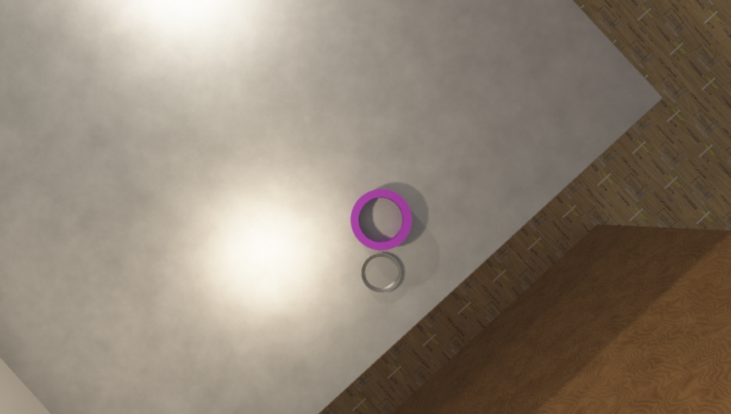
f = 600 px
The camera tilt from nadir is 1°.
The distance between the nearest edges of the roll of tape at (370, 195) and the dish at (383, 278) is 0.6 centimetres.
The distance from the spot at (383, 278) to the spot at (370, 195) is 15.2 centimetres.
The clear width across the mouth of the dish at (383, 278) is 6.7 centimetres.
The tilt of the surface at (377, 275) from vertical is 90°.
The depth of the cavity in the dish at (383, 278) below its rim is 1.0 centimetres.
